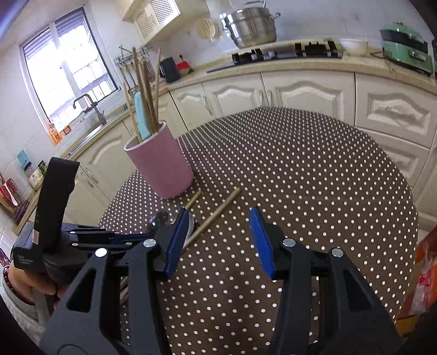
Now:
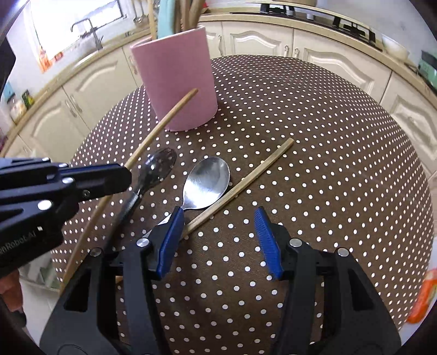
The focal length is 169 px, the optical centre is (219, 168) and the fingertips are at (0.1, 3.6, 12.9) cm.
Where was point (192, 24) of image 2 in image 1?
[158, 120]
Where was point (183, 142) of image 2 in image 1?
[172, 205]
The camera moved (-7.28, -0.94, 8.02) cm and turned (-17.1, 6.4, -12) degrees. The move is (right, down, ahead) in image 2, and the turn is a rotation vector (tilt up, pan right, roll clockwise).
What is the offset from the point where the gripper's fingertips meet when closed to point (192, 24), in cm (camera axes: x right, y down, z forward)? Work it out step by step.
Match in image 1: (158, 120)
Lens distortion: significant, but it mostly cancels in the depth
Without the rotation = (158, 120) rotated by (17.1, -6.4, 12) degrees = (143, 37)
Shift in x = 143 - 192 = -49 px
Pixels from centre = 143 - 219 = -76 px
Depth = (focal length * move right - pixels from centre * move ahead) / shift = (169 * (-7.28) - (-76) * 8.02) / (-49) = (-1230.32 - (-609.52)) / (-49) = -620.8 / (-49) = 12.7 cm
Right of the camera: about -2.8 cm
Down from the camera: about -15.1 cm
From the fingertips = (right, down, depth) - fingertips = (-2.8, -15.1, 12.7) - (0.1, 3.6, 12.9) = (-2.9, -18.7, -0.2) cm
Between the fingers? no
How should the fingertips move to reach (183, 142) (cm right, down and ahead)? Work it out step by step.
Match in image 1: (172, 205)
Lens distortion: too large to triangulate
Depth by eye: about 17.9 cm
Right of the camera = (x - centre x) * depth / focal length = (183 - 219) * 17.9 / 169 = -3.8 cm
Down from the camera = (y - centre y) * depth / focal length = (142 - 168) * 17.9 / 169 = -2.8 cm
From the fingertips = (right, down, depth) - fingertips = (-3.8, -2.8, 17.9) - (0.1, 3.6, 12.9) = (-3.9, -6.4, 5.0) cm
Between the fingers? no
